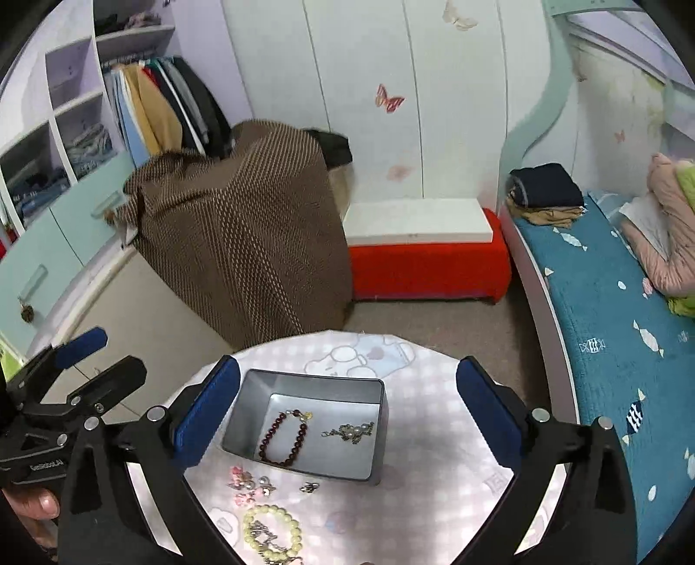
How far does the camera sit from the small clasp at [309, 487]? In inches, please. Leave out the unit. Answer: 8.4
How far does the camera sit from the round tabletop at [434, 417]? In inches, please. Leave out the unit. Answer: 9.8
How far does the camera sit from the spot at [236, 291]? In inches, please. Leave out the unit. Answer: 27.0
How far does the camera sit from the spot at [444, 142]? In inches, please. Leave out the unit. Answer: 39.4
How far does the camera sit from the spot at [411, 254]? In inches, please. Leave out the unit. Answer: 40.4
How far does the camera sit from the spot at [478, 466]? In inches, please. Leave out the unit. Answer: 7.7
